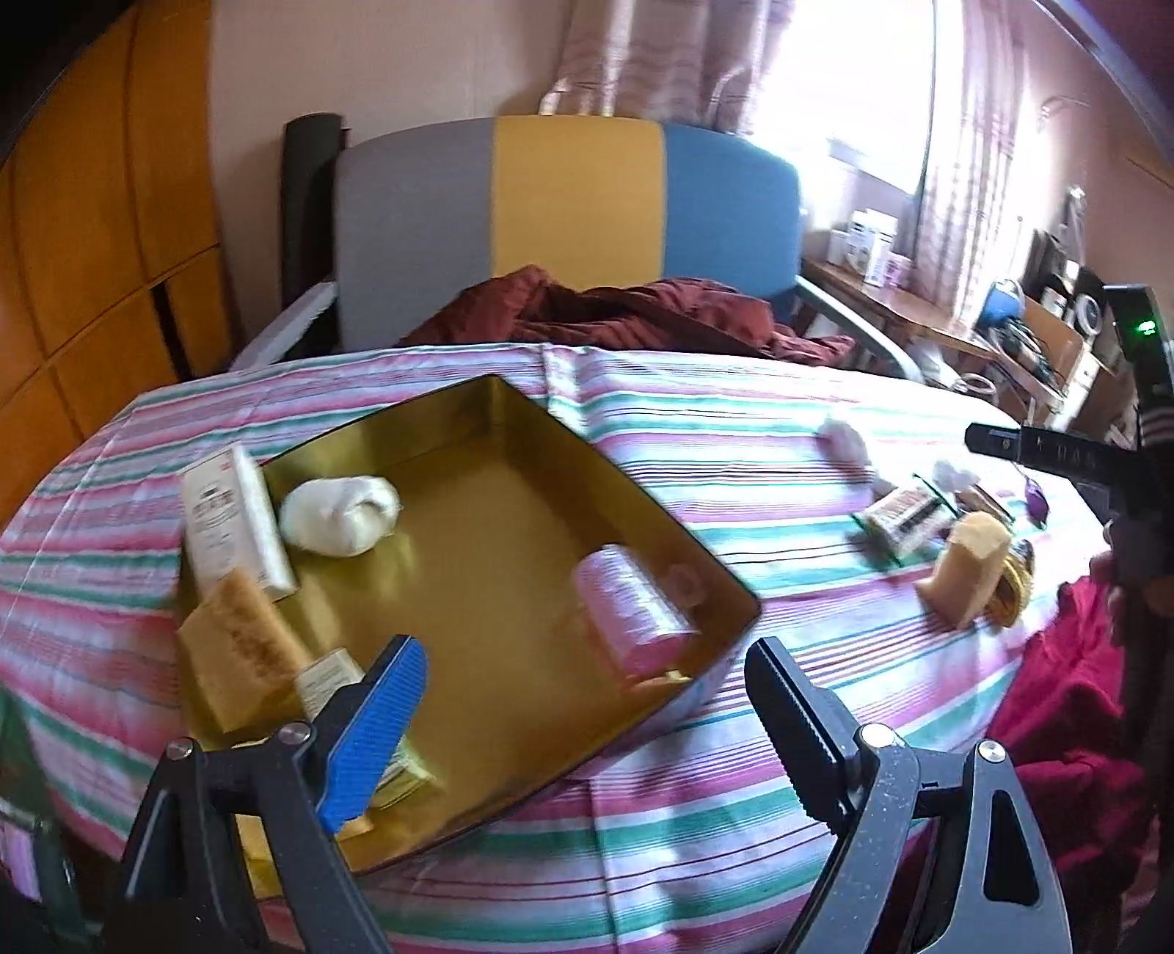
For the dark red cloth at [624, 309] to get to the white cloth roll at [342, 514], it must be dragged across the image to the left.
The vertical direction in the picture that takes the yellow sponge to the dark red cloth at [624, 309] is up.
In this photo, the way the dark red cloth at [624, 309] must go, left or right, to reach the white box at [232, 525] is left.
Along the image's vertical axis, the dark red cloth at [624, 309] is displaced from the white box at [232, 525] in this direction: up.
